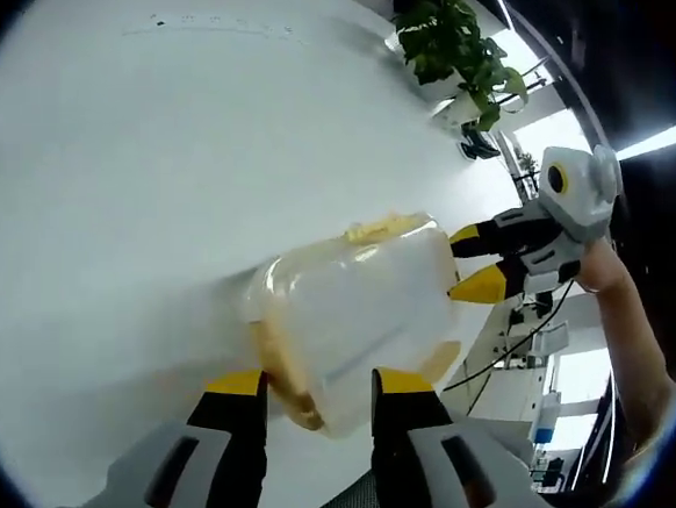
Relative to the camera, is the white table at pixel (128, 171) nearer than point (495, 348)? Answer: Yes
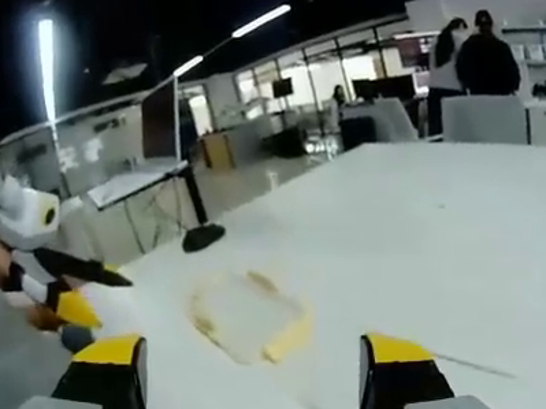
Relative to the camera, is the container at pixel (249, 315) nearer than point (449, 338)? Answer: No
